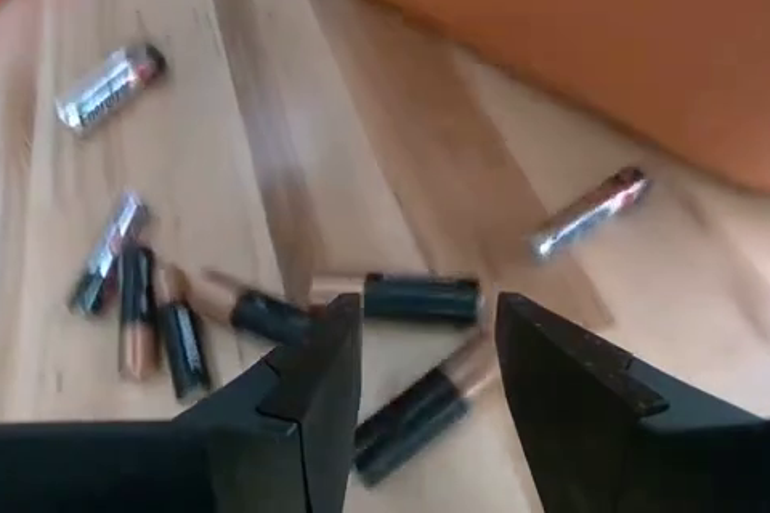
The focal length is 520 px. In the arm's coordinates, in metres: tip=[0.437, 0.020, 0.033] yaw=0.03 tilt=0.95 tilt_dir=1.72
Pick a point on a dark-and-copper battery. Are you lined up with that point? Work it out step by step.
Dark-and-copper battery: pixel (416, 401)
Going straight down, the gripper lands at: (447, 366)
Error right in the picture: about -0.008 m
Error up in the picture: about -0.010 m
Picture right, in the arm's axes = (cos(yaw), sin(yaw)) = (cos(0.03), sin(0.03)) = (1.000, 0.030)
Picture up, in the arm's axes = (-sin(yaw), cos(yaw)) = (-0.030, 1.000)
Move = error right * picture right + error up * picture up = -0.008 * (1.000, 0.030) + (-0.010) * (-0.030, 1.000) = (-0.008, -0.010) m
Goal = tip + move = (0.437, 0.020) + (-0.008, -0.010) = (0.429, 0.010) m
Length of the move = sqrt((-0.008)^2 + (-0.010)^2) = 0.013 m
Lined up (within 0.02 m)? 0.013 < 0.02, so yes
